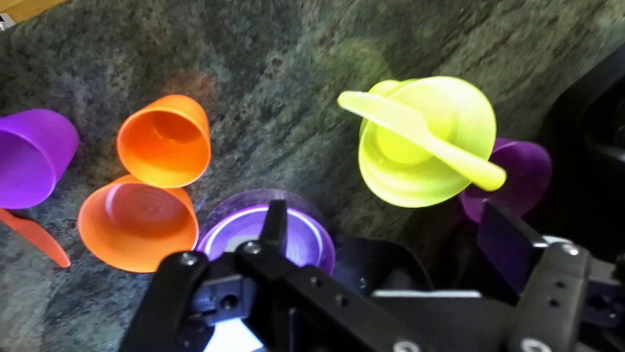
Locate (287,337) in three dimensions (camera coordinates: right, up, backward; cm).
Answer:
(-0.8, -4.4, -9.9)

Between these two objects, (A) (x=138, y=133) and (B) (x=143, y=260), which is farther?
(B) (x=143, y=260)

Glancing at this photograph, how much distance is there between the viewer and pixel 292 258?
1.647 ft

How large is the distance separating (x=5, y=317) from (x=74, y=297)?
91 millimetres

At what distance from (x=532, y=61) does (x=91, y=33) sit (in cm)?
48.0

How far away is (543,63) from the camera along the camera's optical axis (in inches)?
17.07

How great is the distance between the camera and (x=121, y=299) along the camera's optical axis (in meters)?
0.487

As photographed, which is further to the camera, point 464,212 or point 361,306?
point 464,212

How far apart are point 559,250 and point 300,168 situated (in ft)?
1.121

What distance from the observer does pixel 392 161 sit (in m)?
0.361

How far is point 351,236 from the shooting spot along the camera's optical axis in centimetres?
50.1

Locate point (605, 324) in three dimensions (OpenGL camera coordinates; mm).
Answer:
(92, -47, -114)

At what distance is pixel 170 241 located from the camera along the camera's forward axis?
0.440 metres

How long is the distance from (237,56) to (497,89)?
1.021 feet

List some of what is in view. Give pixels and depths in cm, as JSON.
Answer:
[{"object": "orange knife", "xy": [41, 239], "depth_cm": 42.2}, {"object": "yellow knife", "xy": [425, 134], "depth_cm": 29.1}, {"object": "orange bowl", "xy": [138, 234], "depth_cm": 43.9}, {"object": "orange cup", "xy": [169, 139], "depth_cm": 38.9}, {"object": "yellow bowl", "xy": [420, 185], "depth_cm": 34.7}]

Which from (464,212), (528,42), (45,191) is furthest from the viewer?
(464,212)

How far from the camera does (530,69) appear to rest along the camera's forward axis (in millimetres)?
434

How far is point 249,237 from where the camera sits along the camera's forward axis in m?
0.475
